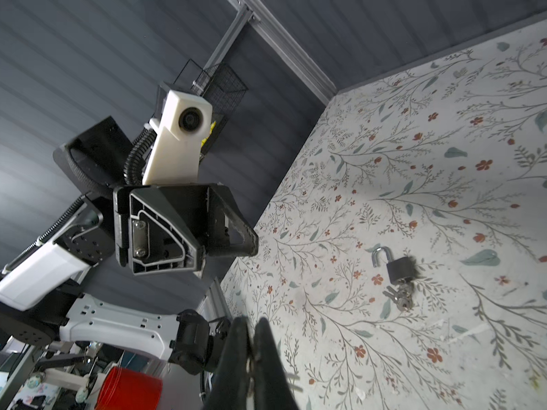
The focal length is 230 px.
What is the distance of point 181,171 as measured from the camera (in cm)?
20.2

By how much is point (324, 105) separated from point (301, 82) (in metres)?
0.117

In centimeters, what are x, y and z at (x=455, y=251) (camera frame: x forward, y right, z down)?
(30.7, 22.2, 5.3)

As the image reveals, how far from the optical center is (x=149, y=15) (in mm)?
588

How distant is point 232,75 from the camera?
692 millimetres

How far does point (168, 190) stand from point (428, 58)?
2.010 ft

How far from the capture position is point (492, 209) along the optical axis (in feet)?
0.990

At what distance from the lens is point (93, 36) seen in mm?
545

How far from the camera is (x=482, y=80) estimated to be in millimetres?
397

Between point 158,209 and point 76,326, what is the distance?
1.279ft

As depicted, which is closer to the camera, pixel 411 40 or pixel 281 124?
pixel 411 40

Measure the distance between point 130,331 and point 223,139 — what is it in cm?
53.7

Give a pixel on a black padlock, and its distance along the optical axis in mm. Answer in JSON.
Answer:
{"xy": [398, 265], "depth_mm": 338}

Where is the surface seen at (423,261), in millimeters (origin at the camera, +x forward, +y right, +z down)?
(330, 198, 70)

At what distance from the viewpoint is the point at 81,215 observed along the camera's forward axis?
0.820ft

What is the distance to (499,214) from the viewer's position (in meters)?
0.294

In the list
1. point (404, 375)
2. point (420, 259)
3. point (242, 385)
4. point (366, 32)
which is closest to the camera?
point (242, 385)

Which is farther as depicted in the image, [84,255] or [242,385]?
[84,255]
